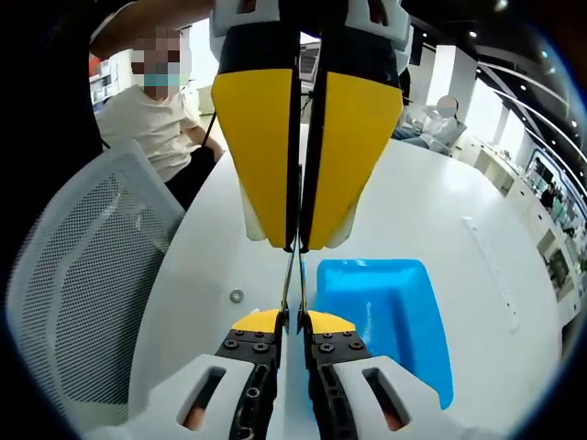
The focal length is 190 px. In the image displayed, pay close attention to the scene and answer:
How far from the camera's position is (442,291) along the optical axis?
207mm

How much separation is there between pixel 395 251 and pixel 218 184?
1.058ft

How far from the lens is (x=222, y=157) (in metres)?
0.419

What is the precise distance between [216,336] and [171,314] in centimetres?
6.0

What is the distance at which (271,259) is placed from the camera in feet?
0.765

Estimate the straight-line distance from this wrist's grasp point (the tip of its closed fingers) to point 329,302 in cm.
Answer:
8.0

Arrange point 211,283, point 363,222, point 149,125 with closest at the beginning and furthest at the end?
point 211,283
point 363,222
point 149,125

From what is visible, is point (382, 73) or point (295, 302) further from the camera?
point (295, 302)

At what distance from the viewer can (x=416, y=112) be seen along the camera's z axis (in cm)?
242.9

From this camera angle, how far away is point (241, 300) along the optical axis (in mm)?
192

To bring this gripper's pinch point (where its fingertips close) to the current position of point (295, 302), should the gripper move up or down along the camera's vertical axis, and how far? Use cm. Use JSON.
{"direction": "down", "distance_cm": 2.2}

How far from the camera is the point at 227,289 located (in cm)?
19.9

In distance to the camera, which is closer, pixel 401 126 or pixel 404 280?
pixel 404 280

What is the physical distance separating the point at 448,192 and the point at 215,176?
0.577 m

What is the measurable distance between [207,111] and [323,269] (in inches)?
165.57

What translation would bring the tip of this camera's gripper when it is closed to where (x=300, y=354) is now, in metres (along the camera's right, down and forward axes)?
(0.000, 0.064, 0.031)

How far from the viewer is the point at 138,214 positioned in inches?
8.08

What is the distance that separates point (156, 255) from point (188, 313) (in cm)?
11.5

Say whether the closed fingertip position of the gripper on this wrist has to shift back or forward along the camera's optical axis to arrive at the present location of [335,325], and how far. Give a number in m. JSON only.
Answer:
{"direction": "back", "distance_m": 0.040}

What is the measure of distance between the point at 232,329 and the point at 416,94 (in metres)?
4.390

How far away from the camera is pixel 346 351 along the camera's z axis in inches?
2.53

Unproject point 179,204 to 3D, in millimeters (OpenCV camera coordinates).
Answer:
(-188, -31, 272)

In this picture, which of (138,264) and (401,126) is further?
(401,126)

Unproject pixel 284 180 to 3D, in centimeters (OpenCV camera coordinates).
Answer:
(-0.3, -1.0, 4.4)

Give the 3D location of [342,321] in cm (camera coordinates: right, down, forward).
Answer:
(2.4, 5.0, 9.0)

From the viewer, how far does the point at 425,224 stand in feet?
0.995

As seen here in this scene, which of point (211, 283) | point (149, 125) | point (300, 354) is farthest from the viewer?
point (149, 125)
